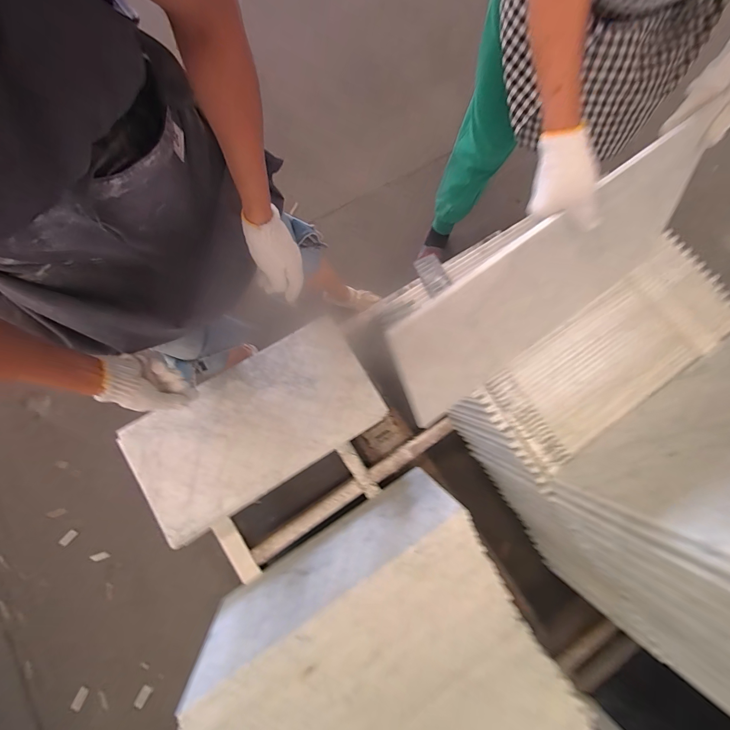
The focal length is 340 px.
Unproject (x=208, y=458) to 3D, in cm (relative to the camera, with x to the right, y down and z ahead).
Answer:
(-38.7, 23.2, 84.8)

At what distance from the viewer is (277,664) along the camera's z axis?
0.596 m

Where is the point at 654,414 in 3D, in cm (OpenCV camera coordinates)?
(55.2, 9.4, 65.2)

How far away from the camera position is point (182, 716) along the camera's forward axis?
0.568m

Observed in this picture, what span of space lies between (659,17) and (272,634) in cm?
127.0

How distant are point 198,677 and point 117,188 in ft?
2.653

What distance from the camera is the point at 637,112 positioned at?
0.658 meters

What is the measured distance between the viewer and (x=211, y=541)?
1.069m

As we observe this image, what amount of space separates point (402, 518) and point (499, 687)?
0.314m

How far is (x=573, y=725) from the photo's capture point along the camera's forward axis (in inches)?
23.42

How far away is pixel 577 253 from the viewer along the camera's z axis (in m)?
0.537

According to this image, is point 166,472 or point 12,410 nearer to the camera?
point 166,472

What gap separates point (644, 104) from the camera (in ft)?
2.134

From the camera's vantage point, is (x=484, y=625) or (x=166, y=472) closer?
(x=484, y=625)

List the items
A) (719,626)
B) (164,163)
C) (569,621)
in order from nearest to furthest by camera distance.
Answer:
1. (164,163)
2. (719,626)
3. (569,621)

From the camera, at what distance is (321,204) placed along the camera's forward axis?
4.648 ft

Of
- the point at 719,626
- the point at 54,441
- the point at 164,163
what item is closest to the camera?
the point at 164,163

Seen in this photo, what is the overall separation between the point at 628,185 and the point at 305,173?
1248 mm

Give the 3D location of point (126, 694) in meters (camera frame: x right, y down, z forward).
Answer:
(-0.677, 0.934, 0.970)

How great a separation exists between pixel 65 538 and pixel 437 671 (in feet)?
3.732

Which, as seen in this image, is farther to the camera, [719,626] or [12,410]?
[12,410]

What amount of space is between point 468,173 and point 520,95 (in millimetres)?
276

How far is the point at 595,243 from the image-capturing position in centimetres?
54.2
